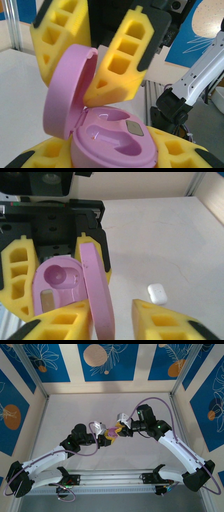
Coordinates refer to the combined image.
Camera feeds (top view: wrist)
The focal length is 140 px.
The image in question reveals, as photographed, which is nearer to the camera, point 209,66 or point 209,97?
point 209,66

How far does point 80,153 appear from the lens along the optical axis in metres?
0.05

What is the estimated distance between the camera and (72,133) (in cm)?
6.3

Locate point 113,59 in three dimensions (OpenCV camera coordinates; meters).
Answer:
(0.001, -0.014, 0.078)

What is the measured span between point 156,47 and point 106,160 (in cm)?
6.0

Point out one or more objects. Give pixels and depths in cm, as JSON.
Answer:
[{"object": "pink charging case", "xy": [115, 140], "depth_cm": 6.4}]

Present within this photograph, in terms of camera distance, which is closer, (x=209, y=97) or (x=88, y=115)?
(x=88, y=115)

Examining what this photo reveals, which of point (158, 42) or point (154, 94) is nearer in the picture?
point (158, 42)

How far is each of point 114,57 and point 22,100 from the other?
47.5 cm

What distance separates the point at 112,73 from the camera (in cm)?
7.4

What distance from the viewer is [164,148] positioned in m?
0.06

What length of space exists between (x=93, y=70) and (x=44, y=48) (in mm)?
31

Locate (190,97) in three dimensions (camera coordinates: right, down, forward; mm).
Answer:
(198, 37, 346)

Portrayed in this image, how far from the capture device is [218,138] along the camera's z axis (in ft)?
1.62

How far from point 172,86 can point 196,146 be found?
0.34 m

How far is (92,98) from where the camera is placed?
74mm

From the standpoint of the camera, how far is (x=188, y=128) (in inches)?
19.68

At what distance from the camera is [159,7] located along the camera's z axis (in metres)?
0.08
